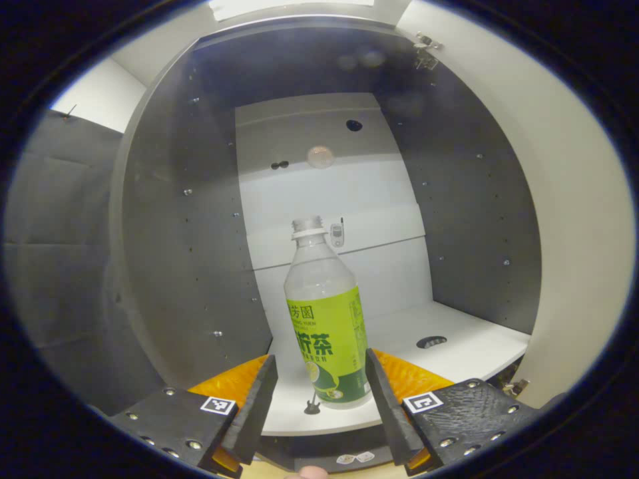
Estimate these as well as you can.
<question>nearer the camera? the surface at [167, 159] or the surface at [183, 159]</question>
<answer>the surface at [167, 159]</answer>
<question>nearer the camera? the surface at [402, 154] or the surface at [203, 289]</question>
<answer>the surface at [203, 289]</answer>
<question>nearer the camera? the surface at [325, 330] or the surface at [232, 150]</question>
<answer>the surface at [325, 330]</answer>
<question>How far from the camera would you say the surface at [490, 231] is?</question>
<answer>I'd say 23.0 cm.</answer>
